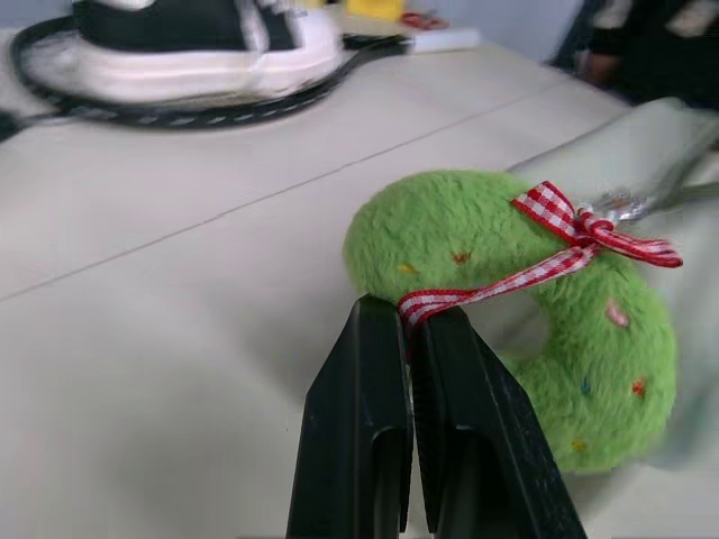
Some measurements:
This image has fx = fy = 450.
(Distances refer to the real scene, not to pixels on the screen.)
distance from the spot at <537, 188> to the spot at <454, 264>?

About 0.026 meters

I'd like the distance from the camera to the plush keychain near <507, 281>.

About 0.089 meters

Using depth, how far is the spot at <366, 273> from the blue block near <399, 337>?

No blue block visible

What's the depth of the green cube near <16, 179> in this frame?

No green cube in view

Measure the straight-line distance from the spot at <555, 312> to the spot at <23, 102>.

About 0.469 meters

